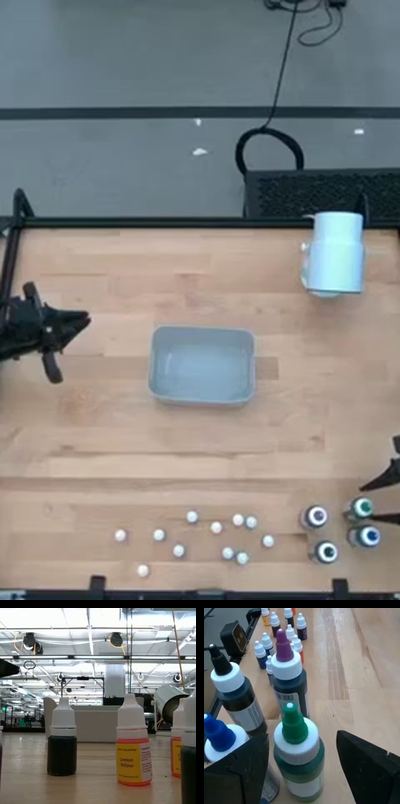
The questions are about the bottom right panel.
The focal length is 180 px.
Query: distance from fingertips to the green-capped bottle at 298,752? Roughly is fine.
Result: 1 centimetre.
